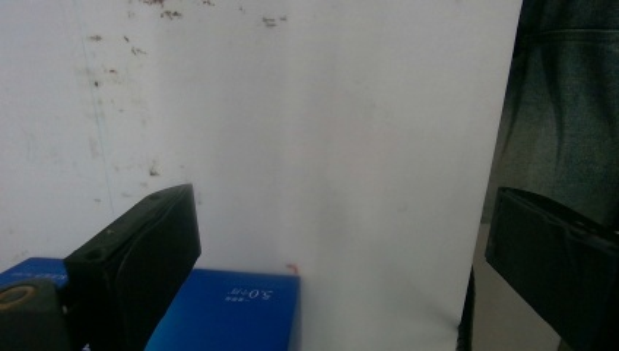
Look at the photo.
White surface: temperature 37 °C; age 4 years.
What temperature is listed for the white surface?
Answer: The white surface's listed temperature is 37 °C.
what is distance of the spot at pixel column 129, row 296 to the camera
Roughly is fine. Write numbers in words.
Answer: Six centimetres.
Please tell me whether the blue box located at column 227, row 310 or the spot at pixel column 590, row 34 is farther from the camera.
Answer: The spot at pixel column 590, row 34.
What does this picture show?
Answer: A scuffed white surface with blue, box-like items at the lower left, seen between two black gripper fingers, with dark denim-like fabric at the right.
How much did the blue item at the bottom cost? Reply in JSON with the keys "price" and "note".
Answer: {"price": null, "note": "The price can't be told from the photo."}
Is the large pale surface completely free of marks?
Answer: No, it has dark specks and smudges on it.
how far between the blue box located at column 227, row 310 and the spot at pixel column 390, row 281
Roughly is fine. Write numbers in words.
Answer: Thirteen centimetres.
